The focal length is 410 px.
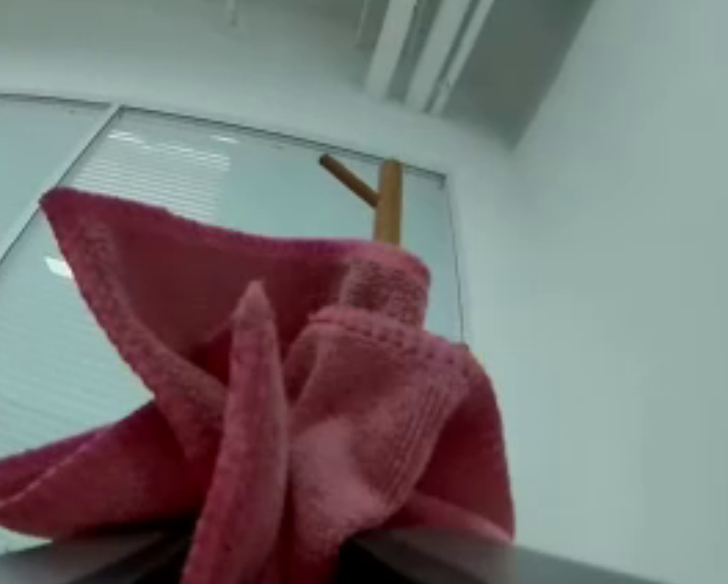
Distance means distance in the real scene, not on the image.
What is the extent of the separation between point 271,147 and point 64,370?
842mm

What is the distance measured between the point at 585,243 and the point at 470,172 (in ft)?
1.604

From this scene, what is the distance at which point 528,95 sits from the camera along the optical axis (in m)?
1.580

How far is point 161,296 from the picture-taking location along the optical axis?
0.093 meters

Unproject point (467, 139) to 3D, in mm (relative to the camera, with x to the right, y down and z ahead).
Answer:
(394, -564, 1521)

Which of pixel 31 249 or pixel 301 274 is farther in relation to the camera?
pixel 31 249

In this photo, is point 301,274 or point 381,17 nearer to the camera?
point 301,274

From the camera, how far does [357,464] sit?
0.091 m

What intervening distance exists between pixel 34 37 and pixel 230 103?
103.0cm

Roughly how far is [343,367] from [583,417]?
956 millimetres

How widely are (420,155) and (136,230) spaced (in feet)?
4.452

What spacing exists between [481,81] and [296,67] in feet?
2.619

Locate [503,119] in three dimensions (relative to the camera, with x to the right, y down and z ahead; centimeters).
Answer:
(60.5, -72.3, 171.0)

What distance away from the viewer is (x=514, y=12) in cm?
150.9

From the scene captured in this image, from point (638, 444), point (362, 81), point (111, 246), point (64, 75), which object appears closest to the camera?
point (111, 246)

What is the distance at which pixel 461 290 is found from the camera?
103.5 cm

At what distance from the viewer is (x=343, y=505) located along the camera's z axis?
0.084 metres

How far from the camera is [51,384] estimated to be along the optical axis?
59.4 cm

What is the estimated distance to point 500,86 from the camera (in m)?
1.704

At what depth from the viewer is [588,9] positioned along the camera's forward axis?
118.2 cm

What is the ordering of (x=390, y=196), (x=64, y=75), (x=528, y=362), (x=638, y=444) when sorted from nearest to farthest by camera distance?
(x=390, y=196)
(x=638, y=444)
(x=528, y=362)
(x=64, y=75)

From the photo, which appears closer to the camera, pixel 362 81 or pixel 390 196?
pixel 390 196

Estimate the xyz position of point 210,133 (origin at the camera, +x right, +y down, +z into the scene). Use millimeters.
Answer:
(-440, -479, 1134)
